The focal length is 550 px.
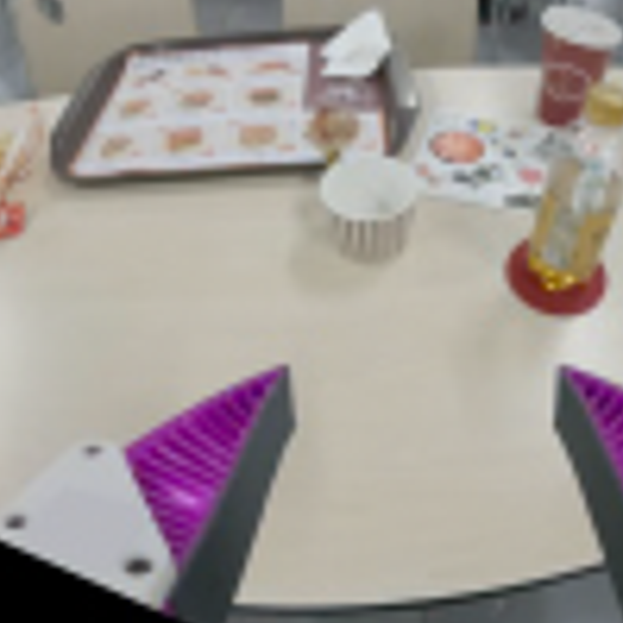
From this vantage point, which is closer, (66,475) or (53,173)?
(66,475)

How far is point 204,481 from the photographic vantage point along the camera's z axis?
10.9 cm

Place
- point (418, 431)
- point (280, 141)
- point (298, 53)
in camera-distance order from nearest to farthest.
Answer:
point (418, 431) → point (280, 141) → point (298, 53)

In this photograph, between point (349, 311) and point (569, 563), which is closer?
point (569, 563)

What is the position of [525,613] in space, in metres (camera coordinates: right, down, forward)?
(0.379, 0.655, 0.943)

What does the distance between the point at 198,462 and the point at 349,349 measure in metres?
0.31

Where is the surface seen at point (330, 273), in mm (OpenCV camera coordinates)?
(16, -31, 466)

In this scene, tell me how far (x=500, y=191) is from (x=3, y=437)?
1.671 feet

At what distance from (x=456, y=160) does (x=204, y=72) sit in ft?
1.17

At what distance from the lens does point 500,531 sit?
32.3 cm

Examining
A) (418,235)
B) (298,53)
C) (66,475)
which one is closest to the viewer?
(66,475)

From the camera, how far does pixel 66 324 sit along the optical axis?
45.5 centimetres

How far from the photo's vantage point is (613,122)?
29.2cm

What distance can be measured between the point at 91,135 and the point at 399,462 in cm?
51.1

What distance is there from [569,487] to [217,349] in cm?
27.5

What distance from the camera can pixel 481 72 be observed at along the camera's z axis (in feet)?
2.07

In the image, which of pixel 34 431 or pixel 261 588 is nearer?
pixel 261 588

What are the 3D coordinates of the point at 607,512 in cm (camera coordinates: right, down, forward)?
(5.7, 4.6, 9.7)

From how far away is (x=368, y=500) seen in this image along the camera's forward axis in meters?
0.35

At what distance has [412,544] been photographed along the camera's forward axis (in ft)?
1.07

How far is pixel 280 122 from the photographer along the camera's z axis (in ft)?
1.91

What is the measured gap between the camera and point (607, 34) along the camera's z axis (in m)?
0.45

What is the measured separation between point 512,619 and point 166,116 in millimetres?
1081
